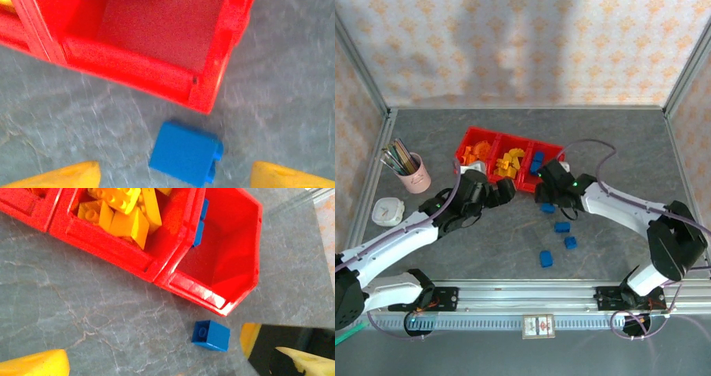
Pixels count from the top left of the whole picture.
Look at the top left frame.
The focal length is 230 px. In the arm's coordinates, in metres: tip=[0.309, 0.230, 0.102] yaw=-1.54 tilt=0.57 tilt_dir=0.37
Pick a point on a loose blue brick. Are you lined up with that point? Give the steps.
Loose blue brick: at (185, 153)
Where the gripper would land: (193, 148)
Offset right in the picture ≈ -0.005 m
Offset up in the picture ≈ -0.004 m
Picture right, in the arm's axes = (cos(yaw), sin(yaw)) = (cos(-1.54), sin(-1.54)) = (0.031, -1.000)
Picture up, in the arm's axes = (-sin(yaw), cos(yaw)) = (1.000, 0.031)
Move = offset right × picture right + offset up × picture up = -0.005 × (0.031, -1.000) + (-0.004) × (1.000, 0.031) = (-0.004, 0.005) m
New position = tip + move = (0.309, 0.230) + (-0.004, 0.005) = (0.305, 0.235) m
Length of the move = √((-0.004)² + 0.005²) = 0.006 m
Lined up (within 0.02 m)? 0.006 < 0.02, so yes
